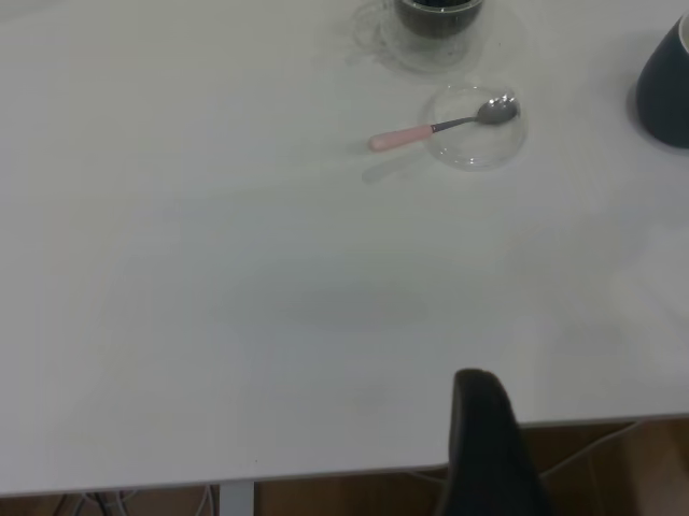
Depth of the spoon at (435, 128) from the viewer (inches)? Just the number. 22.1
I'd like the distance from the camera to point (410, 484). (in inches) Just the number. 44.1
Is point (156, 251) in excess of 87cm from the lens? no
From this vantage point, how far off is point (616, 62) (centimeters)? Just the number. 59.2
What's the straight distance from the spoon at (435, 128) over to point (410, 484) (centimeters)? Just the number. 74.2
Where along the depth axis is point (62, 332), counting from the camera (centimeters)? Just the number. 49.6
